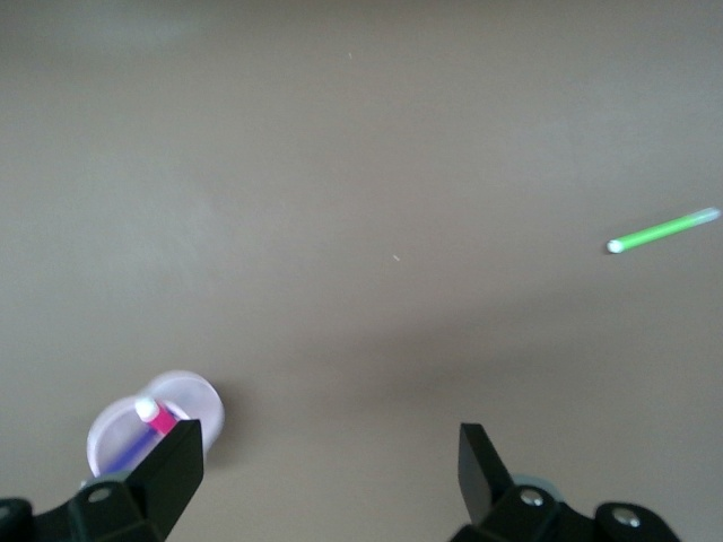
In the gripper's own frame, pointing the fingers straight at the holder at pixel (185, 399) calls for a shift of 16.6 cm to the left and 9.8 cm down.
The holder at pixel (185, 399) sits 32.6 cm from the gripper's fingertips.
